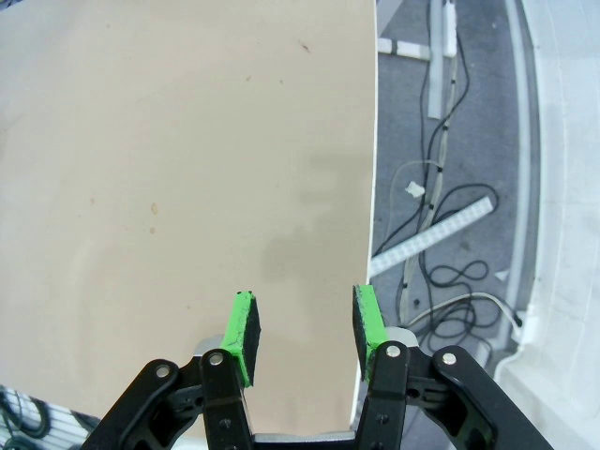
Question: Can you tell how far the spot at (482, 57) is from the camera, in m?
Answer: 1.182 m

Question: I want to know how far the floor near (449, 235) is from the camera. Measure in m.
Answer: 1.271 m

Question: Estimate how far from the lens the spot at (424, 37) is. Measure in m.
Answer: 1.172 m

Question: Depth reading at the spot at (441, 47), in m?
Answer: 1.177 m

